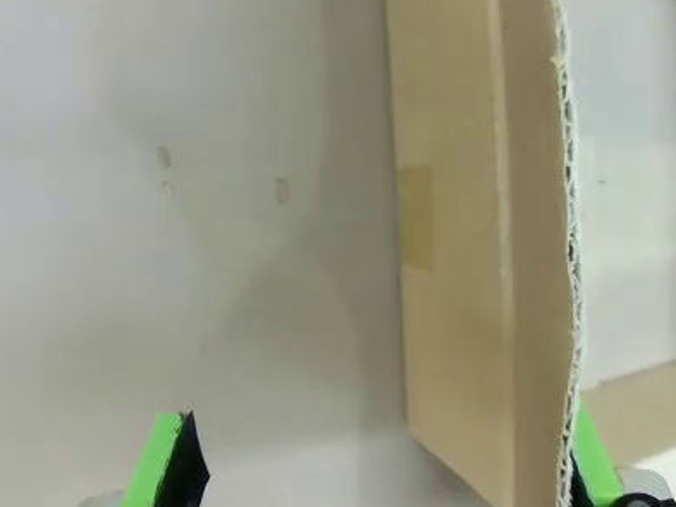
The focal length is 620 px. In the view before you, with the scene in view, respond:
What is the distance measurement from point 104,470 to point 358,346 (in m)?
0.14

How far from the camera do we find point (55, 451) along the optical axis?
27.2 centimetres

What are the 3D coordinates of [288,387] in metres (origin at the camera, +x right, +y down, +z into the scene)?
(-0.025, 0.067, 0.304)

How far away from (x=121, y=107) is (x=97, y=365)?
0.12m

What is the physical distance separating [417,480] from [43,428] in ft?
0.66

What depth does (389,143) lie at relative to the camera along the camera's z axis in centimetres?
30.9

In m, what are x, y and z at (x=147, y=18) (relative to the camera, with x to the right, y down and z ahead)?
(-0.089, -0.111, 0.268)

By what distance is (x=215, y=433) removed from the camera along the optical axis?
29.6 cm

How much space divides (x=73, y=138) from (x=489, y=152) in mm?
182

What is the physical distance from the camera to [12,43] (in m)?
0.25

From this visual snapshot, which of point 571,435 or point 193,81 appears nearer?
point 571,435

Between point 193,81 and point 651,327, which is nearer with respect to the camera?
point 193,81

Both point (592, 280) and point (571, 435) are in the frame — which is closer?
point (571, 435)

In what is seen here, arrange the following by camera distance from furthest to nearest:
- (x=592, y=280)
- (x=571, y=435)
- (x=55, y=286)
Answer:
(x=592, y=280) > (x=55, y=286) > (x=571, y=435)

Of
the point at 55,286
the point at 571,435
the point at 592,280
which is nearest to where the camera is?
the point at 571,435

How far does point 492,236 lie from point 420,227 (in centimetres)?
6.4

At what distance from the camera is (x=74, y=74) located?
26.1 cm

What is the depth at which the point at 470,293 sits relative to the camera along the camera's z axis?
247 mm

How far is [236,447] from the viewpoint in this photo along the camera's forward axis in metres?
0.30

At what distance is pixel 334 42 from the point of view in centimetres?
29.6

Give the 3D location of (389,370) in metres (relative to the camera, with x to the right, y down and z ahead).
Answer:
(0.027, 0.061, 0.320)

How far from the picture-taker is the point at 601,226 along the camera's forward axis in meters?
0.35

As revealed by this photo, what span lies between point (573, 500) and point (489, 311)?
5.13 inches
